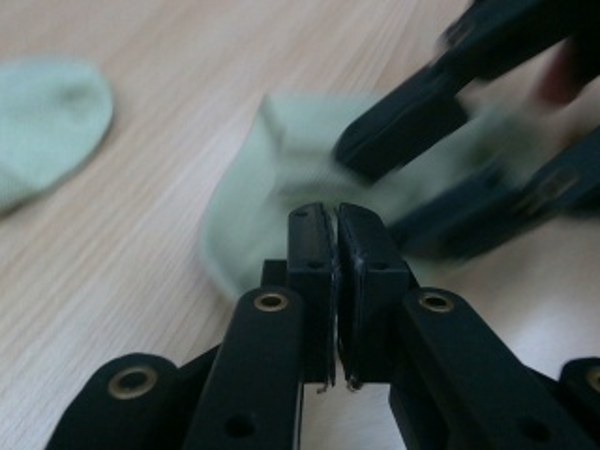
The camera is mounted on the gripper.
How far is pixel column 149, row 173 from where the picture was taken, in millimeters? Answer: I'd estimate 155 millimeters.
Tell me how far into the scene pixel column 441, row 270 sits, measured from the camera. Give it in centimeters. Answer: Depth: 13.1 centimeters.
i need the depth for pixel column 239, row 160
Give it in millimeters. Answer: 156 millimeters.
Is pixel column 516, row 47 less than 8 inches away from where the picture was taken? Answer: yes
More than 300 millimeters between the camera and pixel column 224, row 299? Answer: no
